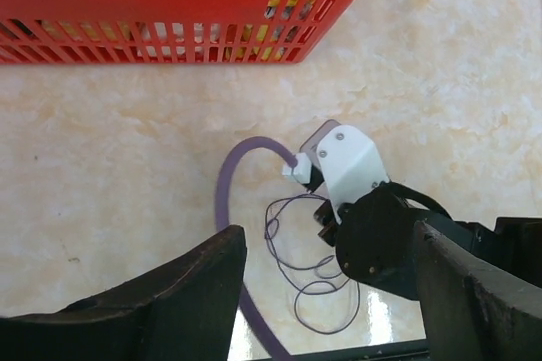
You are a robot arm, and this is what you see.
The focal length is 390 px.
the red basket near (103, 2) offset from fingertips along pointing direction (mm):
210
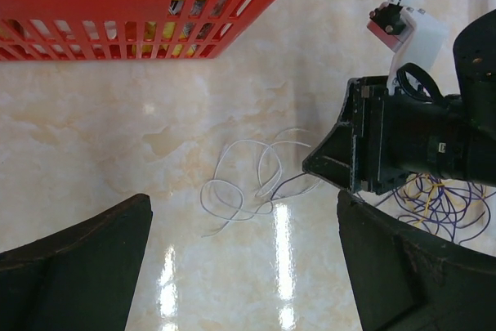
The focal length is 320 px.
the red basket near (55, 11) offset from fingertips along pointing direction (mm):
124
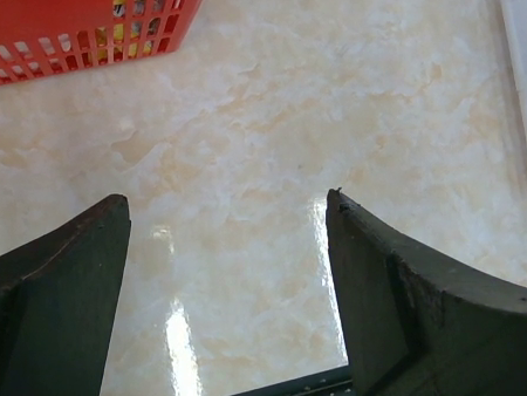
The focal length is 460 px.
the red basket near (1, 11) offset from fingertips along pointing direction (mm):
172
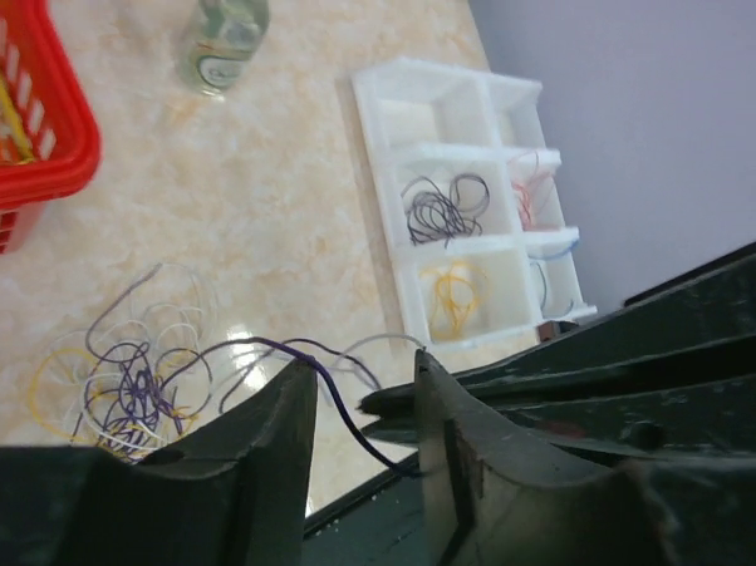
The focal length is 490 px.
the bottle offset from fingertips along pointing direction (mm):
394
